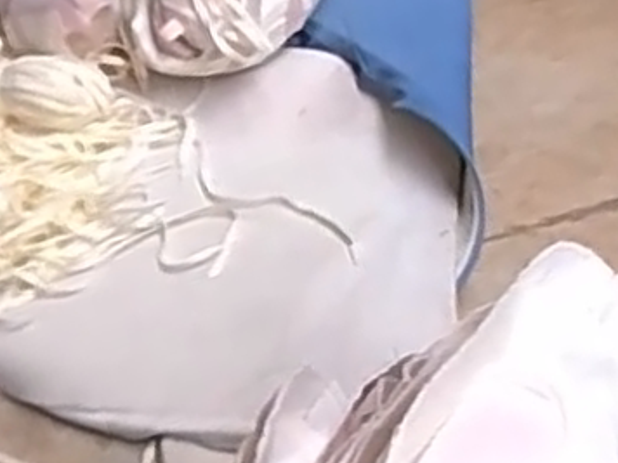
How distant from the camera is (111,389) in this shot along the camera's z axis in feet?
3.197

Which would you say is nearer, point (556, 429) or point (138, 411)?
point (556, 429)

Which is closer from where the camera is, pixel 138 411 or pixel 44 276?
pixel 138 411

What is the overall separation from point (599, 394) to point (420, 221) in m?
0.447

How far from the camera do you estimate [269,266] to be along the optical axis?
102.5 cm

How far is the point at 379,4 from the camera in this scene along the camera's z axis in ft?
4.062

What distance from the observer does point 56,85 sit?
1136 mm

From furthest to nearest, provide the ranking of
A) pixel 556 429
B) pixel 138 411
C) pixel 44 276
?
pixel 44 276
pixel 138 411
pixel 556 429

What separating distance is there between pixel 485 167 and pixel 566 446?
1.878 feet

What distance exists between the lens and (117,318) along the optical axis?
1.016 m

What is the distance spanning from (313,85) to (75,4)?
0.759 feet

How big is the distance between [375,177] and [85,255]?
26.9cm

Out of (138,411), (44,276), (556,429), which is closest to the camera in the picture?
(556,429)

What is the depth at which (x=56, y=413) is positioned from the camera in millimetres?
972

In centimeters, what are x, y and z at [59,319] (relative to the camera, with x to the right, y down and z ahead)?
(-20.7, 7.7, 101.1)

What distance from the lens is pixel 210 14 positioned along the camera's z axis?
1.149 m

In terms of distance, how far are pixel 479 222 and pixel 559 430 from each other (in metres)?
0.442

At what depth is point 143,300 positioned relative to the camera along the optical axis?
3.349ft

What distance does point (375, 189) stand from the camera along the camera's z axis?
1059mm

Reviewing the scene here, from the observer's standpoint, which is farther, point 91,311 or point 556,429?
point 91,311

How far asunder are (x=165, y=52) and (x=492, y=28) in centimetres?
34.8

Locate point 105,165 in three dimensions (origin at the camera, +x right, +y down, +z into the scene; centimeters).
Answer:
(-19.1, -6.1, 115.0)

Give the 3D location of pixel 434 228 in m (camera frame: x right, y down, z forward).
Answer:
(0.112, -0.003, 1.012)
